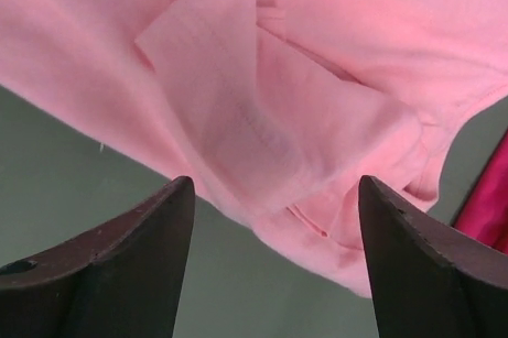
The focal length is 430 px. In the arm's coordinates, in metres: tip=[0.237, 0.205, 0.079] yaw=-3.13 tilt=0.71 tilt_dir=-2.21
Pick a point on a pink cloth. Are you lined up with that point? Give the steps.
Pink cloth: pixel (278, 31)
Spot straight below the gripper: (244, 156)
Error right in the picture ≈ 0.031 m
Error up in the picture ≈ 0.045 m
Picture right, in the arm's axes = (cos(yaw), sin(yaw)) = (cos(-3.13), sin(-3.13)) = (-1.000, -0.012)
Picture up, in the arm's axes = (-sin(yaw), cos(yaw)) = (0.012, -1.000)
Move = error right × picture right + error up × picture up = 0.031 × (-1.000, -0.012) + 0.045 × (0.012, -1.000) = (-0.030, -0.045) m
New position = tip + move = (0.237, 0.205) + (-0.030, -0.045) = (0.207, 0.160) m
Length of the move = √((-0.030)² + (-0.045)²) = 0.054 m
Lined up (within 0.02 m)? 0.054 ≥ 0.02, so no
